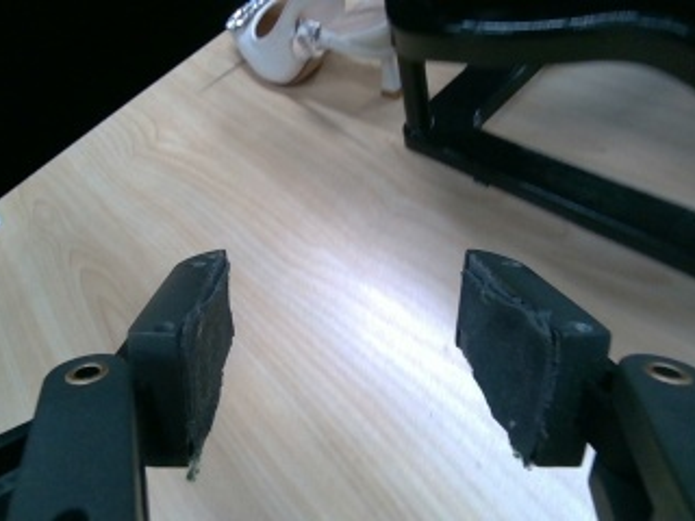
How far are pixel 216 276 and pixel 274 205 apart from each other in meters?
0.252

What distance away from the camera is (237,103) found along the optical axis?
0.418 meters

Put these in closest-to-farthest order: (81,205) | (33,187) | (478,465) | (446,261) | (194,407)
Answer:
1. (194,407)
2. (478,465)
3. (446,261)
4. (81,205)
5. (33,187)

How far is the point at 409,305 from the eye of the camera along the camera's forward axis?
0.264 meters

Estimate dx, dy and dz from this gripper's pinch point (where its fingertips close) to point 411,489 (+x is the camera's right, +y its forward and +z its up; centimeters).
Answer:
(2.9, 9.9, -9.5)

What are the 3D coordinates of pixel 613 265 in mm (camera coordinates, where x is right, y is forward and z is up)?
(134, 250, -3)

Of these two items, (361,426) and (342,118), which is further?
(342,118)

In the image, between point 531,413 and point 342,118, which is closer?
point 531,413

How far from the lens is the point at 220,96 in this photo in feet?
1.416

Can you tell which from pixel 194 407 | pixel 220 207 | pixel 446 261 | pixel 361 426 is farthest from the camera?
pixel 220 207

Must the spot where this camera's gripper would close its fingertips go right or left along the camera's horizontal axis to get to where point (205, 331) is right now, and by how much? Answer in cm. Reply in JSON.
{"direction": "left", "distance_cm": 2.3}

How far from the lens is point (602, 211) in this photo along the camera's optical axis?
256mm

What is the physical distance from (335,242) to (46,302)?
0.734ft

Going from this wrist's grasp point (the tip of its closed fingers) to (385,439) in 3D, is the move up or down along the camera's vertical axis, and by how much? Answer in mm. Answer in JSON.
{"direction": "down", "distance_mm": 79}

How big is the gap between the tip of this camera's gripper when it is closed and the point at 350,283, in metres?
0.168

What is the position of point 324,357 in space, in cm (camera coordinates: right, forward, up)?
(-1.3, 25.8, -5.3)

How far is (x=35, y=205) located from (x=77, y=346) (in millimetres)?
185

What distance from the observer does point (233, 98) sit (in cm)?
42.3

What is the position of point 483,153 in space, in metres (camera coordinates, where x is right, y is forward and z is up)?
(0.082, 0.297, 0.066)

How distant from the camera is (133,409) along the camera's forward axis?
6.0 centimetres

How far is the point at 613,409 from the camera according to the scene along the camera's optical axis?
2.80 inches

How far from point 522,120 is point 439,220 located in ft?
0.312

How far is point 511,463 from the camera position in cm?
20.9

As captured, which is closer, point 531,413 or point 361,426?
point 531,413

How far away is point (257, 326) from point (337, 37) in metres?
0.201

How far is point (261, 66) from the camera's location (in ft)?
1.339

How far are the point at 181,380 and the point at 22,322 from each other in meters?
0.340
